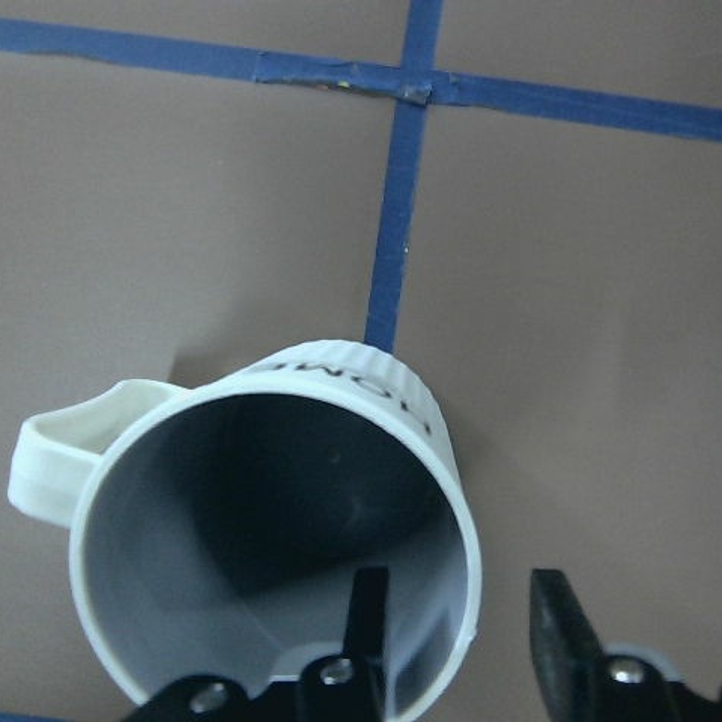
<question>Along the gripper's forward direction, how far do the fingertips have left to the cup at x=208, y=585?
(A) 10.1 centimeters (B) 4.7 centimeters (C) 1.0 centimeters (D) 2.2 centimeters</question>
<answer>(D) 2.2 centimeters</answer>
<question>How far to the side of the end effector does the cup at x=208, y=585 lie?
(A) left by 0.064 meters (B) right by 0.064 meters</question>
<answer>(A) left by 0.064 meters</answer>
